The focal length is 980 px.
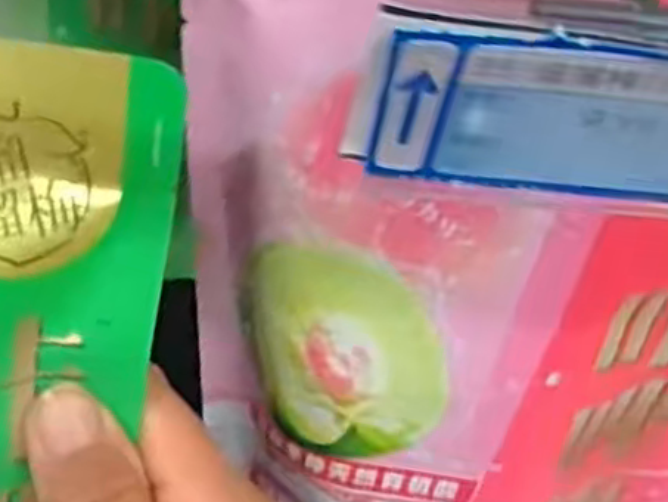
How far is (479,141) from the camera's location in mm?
167

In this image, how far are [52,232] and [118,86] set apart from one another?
3.8 cm

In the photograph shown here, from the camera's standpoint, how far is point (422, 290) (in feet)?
0.882

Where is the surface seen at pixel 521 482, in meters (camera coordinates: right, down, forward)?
(0.058, 0.071, 0.303)

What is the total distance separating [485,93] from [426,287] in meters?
0.119

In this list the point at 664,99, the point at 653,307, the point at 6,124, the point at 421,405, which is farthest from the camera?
the point at 421,405

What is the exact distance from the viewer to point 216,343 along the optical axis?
31.5cm

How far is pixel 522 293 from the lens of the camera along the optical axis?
26.0cm

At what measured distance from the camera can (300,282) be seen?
276 mm

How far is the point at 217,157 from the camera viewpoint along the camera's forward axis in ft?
0.866

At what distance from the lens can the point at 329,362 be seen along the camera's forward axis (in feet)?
0.948

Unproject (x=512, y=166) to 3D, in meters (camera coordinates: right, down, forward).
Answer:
(0.031, -0.015, 0.171)

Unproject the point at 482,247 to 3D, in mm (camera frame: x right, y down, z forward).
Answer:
(39, -1, 258)

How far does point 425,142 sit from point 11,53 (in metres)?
0.097

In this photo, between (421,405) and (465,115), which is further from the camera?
(421,405)

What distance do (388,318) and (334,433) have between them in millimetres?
49

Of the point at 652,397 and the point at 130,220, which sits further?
the point at 652,397

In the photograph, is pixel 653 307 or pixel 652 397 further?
pixel 652 397

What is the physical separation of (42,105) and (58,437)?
8.2 centimetres

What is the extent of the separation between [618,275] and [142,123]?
0.410 ft

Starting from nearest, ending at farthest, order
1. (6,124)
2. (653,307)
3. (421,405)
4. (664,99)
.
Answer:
(664,99) < (6,124) < (653,307) < (421,405)

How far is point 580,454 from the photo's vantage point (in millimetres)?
303

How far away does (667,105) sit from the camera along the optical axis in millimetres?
155
